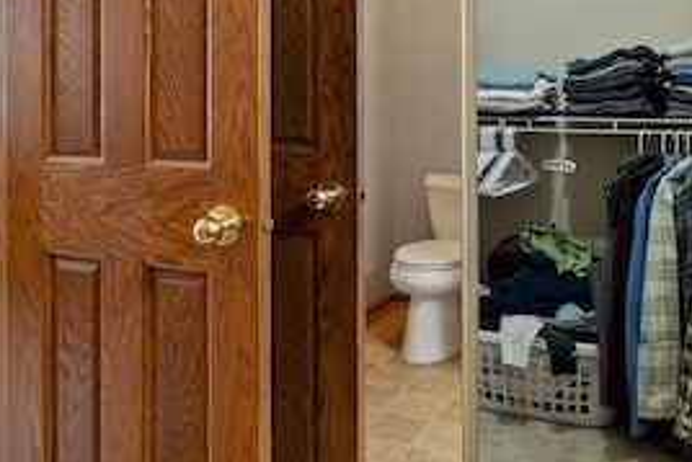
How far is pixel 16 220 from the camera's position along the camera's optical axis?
4.98 feet

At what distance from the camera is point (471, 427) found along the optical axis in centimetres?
146

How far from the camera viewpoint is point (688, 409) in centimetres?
213

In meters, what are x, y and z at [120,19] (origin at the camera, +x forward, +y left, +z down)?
(1.30, 0.43, -0.42)

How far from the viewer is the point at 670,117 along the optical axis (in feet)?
7.60

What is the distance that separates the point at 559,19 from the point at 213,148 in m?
2.01

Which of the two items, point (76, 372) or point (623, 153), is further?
point (623, 153)

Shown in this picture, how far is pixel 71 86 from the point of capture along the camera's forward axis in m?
1.41

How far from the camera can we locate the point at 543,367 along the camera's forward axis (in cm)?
245

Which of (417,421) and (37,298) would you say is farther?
(417,421)

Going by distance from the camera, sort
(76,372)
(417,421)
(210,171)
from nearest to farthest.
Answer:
(210,171) → (76,372) → (417,421)

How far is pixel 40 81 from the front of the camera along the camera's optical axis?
143 cm

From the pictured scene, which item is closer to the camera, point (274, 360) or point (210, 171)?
point (210, 171)

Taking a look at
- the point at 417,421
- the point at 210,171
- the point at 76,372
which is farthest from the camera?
the point at 417,421

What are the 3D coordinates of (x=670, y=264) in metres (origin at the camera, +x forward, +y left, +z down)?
(2.12, -1.04, 0.10)

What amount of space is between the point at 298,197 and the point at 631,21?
1.80 metres

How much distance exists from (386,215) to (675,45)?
4.41 ft

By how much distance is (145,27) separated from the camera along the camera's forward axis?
1.28 m

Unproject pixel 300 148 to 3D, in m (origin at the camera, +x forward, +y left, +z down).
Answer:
(1.58, 0.10, -0.20)

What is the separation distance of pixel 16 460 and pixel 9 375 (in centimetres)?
18

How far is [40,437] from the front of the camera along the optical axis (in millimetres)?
1556

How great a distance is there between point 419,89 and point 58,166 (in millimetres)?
1579

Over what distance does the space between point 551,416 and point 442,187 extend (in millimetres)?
935
